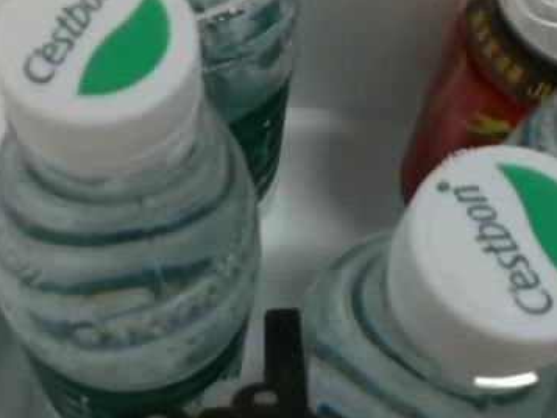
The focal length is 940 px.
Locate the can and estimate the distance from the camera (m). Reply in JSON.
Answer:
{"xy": [518, 42], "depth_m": 0.248}

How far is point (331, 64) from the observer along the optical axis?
0.337 meters

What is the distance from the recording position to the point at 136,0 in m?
0.148

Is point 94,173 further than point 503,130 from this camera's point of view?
No

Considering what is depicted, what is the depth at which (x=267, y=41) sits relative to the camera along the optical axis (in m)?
0.229

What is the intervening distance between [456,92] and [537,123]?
73 millimetres

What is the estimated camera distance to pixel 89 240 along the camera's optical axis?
170 millimetres

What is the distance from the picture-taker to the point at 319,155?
1.160ft

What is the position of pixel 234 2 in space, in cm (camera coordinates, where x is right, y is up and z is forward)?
(-1.0, 4.6, 21.1)

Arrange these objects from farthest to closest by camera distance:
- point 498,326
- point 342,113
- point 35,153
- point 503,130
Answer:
point 342,113 > point 503,130 > point 35,153 > point 498,326

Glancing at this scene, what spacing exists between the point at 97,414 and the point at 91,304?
0.059 meters

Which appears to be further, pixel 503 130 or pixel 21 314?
pixel 503 130

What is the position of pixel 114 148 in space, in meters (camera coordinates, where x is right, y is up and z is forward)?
(-0.026, 0.009, 0.147)

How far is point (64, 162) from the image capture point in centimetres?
15.1

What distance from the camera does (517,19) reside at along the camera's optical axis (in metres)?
0.249

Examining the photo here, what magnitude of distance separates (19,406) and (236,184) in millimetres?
140

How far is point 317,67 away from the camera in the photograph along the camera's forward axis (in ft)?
1.114

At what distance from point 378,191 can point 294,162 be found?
33 millimetres

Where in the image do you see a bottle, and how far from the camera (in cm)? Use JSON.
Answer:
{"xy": [109, 181], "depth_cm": 15.6}
